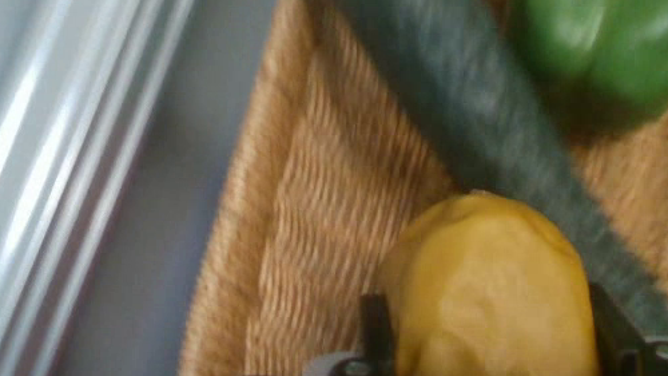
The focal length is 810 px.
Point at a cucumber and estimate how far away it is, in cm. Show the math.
Position in the image: (429, 32)
Opposite edges: (429, 142), (527, 77)
Apparent size = sqrt((527 - 429)^2 + (142 - 77)^2) = 118 px
Physical size ≈ 3.4 cm
Depth = focal length * physical size / apparent size = 810 * 3.4 / 118 = 23.3 cm
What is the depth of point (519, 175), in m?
0.23
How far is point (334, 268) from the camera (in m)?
0.28
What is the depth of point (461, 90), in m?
0.23
